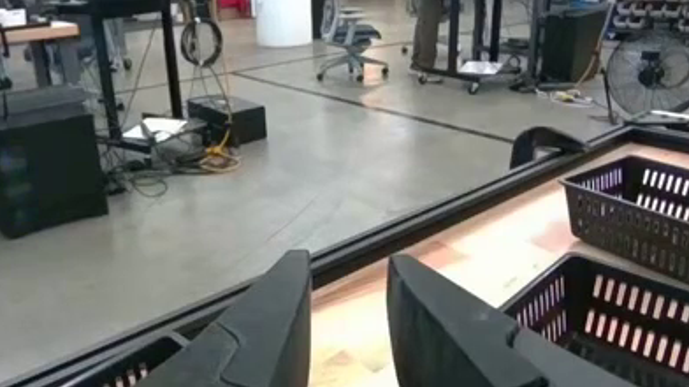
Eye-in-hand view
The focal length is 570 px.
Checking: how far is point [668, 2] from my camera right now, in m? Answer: 3.64
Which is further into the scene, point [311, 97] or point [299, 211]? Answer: point [311, 97]
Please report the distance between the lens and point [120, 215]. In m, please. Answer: 2.45
